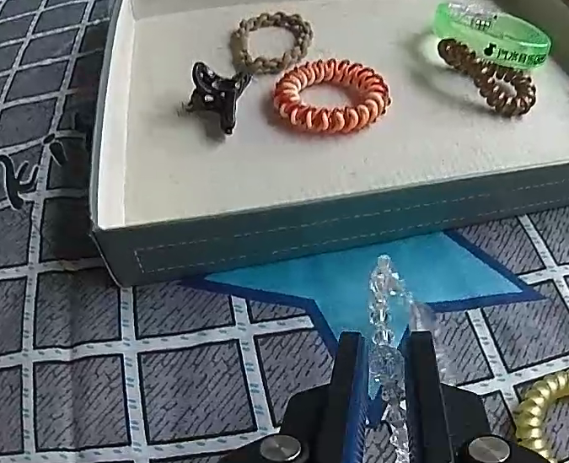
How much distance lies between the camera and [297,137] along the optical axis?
0.24 m

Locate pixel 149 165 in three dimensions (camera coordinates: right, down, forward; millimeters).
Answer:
(-63, -29, 234)

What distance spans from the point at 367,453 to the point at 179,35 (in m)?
0.26

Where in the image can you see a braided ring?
(271, 41)

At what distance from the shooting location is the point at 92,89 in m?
0.27

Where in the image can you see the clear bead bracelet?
(393, 313)

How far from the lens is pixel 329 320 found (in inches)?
7.43

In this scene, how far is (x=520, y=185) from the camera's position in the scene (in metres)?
0.20

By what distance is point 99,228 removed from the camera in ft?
0.55

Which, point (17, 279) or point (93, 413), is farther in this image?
point (17, 279)

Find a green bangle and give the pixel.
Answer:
(492, 29)

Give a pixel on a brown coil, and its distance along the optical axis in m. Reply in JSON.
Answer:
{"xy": [488, 81], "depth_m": 0.249}

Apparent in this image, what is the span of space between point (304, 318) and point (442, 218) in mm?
68

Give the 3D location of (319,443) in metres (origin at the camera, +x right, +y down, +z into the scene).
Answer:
(0.005, 0.036, 0.084)

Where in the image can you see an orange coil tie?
(332, 96)

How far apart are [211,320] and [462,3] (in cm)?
29.3

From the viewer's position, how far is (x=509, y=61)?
10.13 inches

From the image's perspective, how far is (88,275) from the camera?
0.20 meters

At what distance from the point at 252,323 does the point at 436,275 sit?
0.07 m

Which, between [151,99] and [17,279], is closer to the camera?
[17,279]

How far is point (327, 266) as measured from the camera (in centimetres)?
20.3

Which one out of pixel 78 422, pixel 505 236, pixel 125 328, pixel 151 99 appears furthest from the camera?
pixel 151 99
